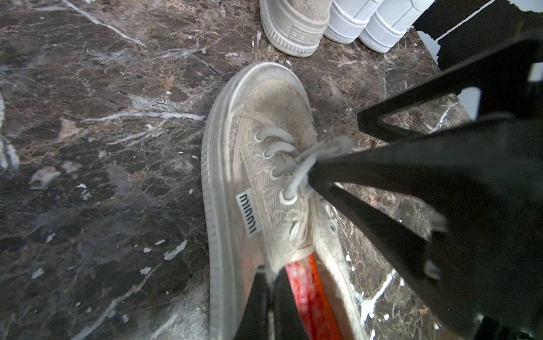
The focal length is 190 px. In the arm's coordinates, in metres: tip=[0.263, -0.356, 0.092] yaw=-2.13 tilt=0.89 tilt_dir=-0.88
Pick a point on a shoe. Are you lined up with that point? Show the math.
Shoe: pixel (295, 20)
Spot straight below the gripper: (234, 260)
Gap right in the image ≈ 0.044 m
Gap up in the image ≈ 0.231 m
Image right, in the arm's axes = (cos(yaw), sin(yaw)) = (cos(-2.13), sin(-2.13)) = (-0.531, -0.848)
Image up, in the arm's axes = (-sin(yaw), cos(yaw)) = (0.848, -0.531)
Move = gap right * image right + gap up * image up = 0.044 * (-0.531, -0.848) + 0.231 * (0.848, -0.531) = (0.173, -0.160) m
Goal = tip + move = (0.263, -0.356) + (0.173, -0.160) = (0.436, -0.516) m
Distance to move = sqrt(0.173^2 + (-0.160)^2) = 0.236 m
Lined up (within 0.02 m)? 0.236 >= 0.02, so no
